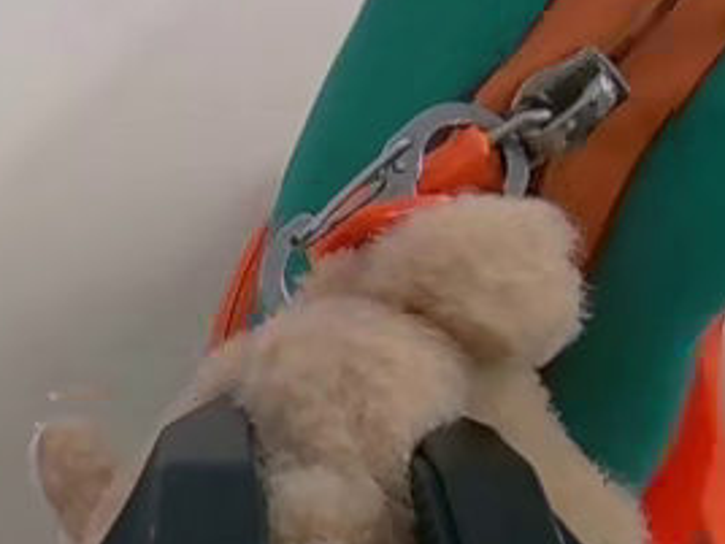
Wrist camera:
Operator: Taking depth into account, what's the distance between the surface at <255, 339> and the surface at <293, 431>?
Robot: about 15 millimeters
Operator: Quick one: depth of the surface at <344, 342>?
Robot: about 91 millimeters
Operator: Can you measure the surface at <504, 426> to the surface at <499, 285>?
Robot: about 13 millimeters
